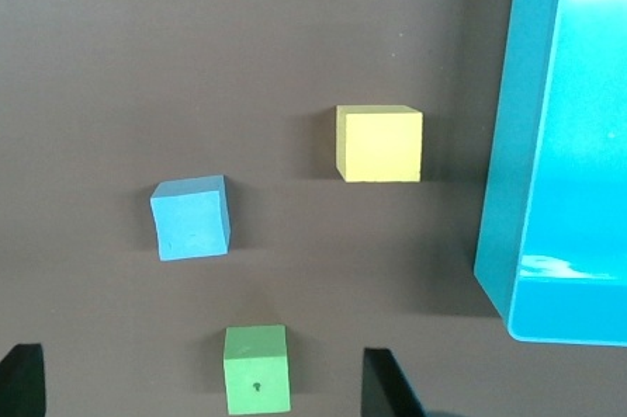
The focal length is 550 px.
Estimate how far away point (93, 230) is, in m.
0.544
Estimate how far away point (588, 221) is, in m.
0.527
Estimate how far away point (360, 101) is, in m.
0.511
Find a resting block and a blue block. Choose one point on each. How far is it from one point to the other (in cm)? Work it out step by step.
Resting block: pixel (257, 376), depth ≈ 51.6 cm
Blue block: pixel (189, 205), depth ≈ 47.3 cm
Gap across the image ≈ 17.8 cm
Depth gap = 51.6 − 47.3 = 4.3 cm
Straight-line distance = √(gap across the image² + depth gap²) = √(17.8² + 4.3²) = 18.3 cm
